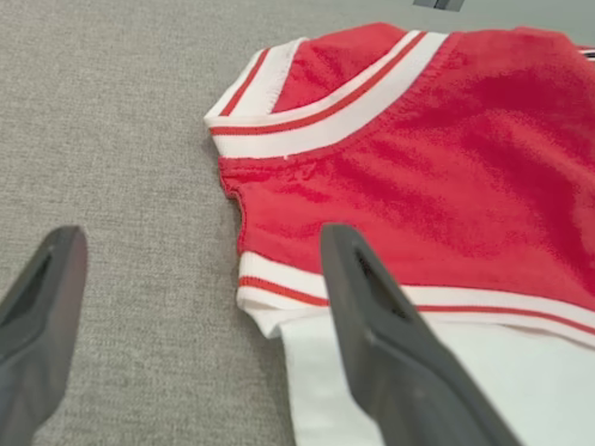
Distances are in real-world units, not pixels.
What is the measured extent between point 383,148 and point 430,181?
0.070 ft

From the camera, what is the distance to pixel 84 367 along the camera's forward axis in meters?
0.162

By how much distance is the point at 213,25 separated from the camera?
1.079 ft

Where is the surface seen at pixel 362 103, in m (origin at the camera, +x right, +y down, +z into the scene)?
(0.025, -0.047, 0.233)

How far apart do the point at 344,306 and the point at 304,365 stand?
0.240ft

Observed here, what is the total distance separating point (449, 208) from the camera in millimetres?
216

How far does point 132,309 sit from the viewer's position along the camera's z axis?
0.587ft

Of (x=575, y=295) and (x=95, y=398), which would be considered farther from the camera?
(x=575, y=295)

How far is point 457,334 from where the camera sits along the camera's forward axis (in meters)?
0.178

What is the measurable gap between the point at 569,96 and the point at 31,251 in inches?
7.54

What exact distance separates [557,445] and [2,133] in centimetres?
21.1

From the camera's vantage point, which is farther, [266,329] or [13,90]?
[13,90]

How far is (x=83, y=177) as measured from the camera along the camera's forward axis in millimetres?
212

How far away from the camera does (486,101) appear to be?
0.738 feet

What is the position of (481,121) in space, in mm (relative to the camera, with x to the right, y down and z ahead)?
(67, -38, 226)

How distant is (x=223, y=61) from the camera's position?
11.71 inches

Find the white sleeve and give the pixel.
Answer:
[530,426]

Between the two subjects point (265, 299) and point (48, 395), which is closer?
point (48, 395)
